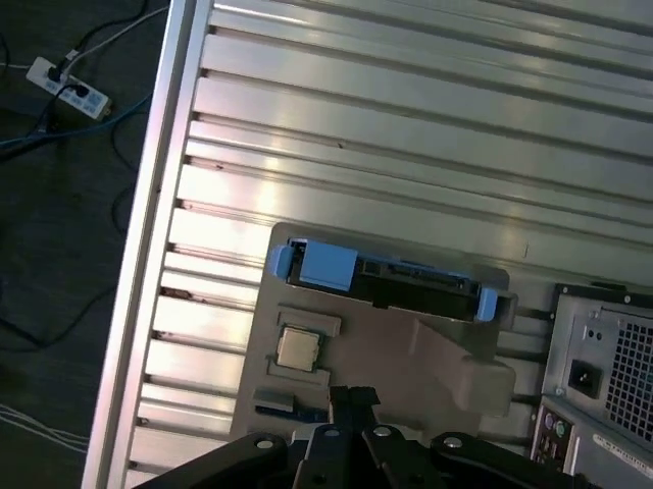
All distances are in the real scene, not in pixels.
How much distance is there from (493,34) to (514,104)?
68 millimetres

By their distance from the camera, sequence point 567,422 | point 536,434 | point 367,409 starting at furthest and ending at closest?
point 536,434 > point 567,422 > point 367,409

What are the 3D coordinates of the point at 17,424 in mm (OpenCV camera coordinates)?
(-911, 517, 1186)

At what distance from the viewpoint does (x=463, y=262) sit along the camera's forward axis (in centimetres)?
36.7

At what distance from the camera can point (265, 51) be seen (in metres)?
0.363

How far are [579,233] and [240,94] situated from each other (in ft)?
1.104

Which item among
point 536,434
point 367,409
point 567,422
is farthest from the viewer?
point 536,434

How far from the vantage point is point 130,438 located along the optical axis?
1.182 ft

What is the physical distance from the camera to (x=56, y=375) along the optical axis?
118.7 centimetres

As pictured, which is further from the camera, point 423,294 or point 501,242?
point 501,242

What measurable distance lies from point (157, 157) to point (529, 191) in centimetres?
33.8

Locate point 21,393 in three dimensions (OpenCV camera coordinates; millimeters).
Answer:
(-897, 425, 1183)

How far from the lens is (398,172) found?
1.204 feet

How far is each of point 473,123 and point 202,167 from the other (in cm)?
25.0

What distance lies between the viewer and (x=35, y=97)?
116.4 cm

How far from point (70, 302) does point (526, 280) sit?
1.249m

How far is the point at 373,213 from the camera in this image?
14.41 inches

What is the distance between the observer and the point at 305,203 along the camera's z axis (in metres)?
0.364

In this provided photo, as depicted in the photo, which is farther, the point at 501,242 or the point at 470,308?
the point at 501,242

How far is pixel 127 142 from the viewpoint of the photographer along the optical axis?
1189 millimetres

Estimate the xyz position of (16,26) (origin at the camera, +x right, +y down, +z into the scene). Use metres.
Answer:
(-0.904, -0.657, 1.176)

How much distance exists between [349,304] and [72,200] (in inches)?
45.04
